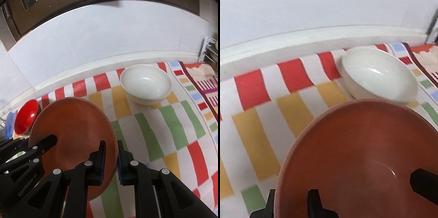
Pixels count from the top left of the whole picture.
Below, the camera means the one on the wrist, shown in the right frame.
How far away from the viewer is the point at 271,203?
0.085 meters

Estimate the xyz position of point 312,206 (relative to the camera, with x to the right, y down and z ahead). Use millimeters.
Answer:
(-7, 49, 88)

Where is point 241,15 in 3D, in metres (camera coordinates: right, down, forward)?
(-0.117, -0.141, 0.233)

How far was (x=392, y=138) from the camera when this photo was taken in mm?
145

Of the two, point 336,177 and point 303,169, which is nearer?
point 303,169

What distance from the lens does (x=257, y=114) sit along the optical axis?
25.3cm

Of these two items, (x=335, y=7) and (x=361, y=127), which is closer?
(x=361, y=127)

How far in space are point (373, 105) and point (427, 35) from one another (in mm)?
526

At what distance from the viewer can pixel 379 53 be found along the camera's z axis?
0.327m

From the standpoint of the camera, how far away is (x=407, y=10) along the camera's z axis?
40.5 centimetres

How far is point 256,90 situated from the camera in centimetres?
27.4

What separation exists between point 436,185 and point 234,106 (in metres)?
0.261

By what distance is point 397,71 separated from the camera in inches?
12.72

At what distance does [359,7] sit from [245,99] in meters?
0.274

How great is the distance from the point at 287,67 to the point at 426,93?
0.923ft

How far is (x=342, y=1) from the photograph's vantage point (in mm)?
308

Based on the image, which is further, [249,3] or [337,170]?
[249,3]
